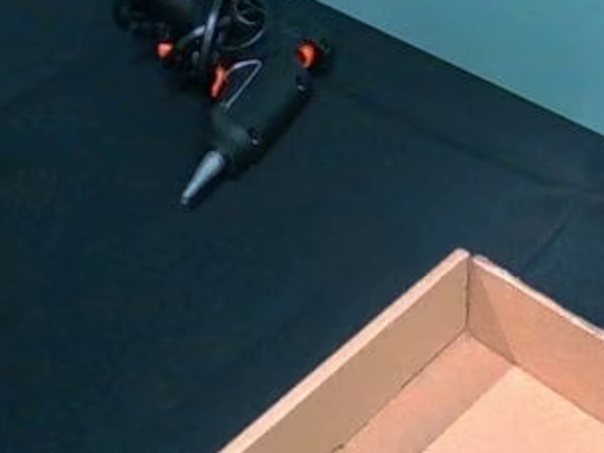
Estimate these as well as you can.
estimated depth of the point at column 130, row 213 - 34.9 cm.
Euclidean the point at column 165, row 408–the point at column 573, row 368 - 14.2 cm.
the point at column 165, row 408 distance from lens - 27.7 cm.
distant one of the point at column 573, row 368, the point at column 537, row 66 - The point at column 537, row 66.
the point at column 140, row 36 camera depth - 44.4 cm.
